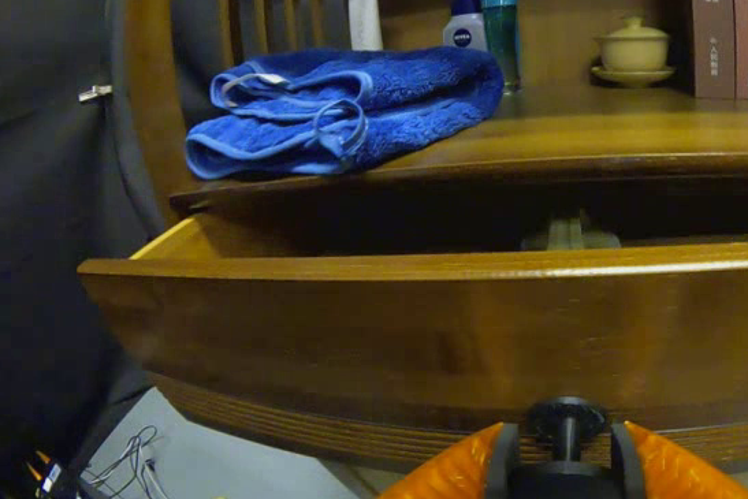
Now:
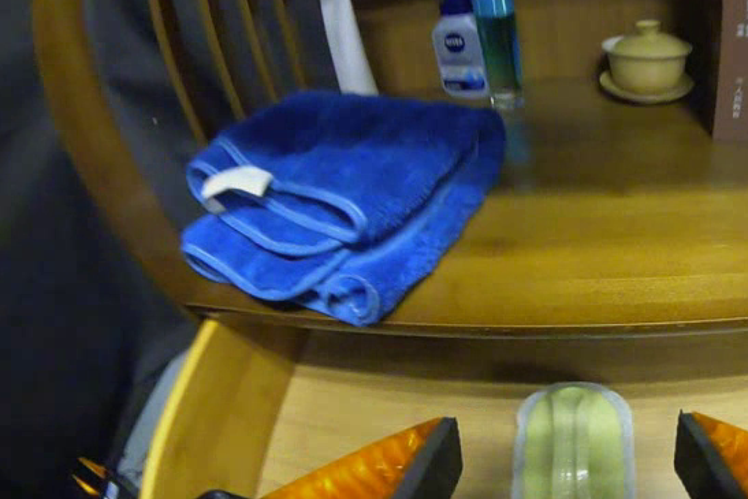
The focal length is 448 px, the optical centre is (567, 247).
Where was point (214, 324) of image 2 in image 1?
[196, 216]
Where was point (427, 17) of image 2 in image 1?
[439, 19]
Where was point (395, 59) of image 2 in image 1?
hidden
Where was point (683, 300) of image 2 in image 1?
[677, 148]
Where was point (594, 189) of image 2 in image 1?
[585, 114]
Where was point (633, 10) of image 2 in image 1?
[621, 15]
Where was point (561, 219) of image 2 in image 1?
[554, 124]
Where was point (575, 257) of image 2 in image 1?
[566, 136]
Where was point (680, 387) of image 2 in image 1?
hidden
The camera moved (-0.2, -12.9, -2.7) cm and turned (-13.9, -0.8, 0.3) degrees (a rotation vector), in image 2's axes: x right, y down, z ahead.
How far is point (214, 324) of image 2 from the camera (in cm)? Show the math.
Match in image 1: (196, 216)
Lens distortion: too large to triangulate
Estimated depth ≈ 23.2 cm
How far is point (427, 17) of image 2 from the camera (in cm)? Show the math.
Match in image 1: (439, 19)
Lens distortion: too large to triangulate
Estimated depth ≈ 40.3 cm
